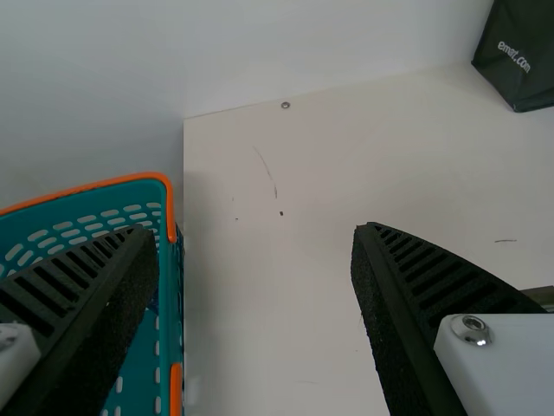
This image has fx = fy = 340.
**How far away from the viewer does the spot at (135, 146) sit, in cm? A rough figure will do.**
59

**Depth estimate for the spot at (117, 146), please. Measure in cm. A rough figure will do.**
59

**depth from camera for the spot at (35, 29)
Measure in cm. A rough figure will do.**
42

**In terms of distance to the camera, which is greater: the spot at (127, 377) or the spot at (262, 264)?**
spot at (127, 377)

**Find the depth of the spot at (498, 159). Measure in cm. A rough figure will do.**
44

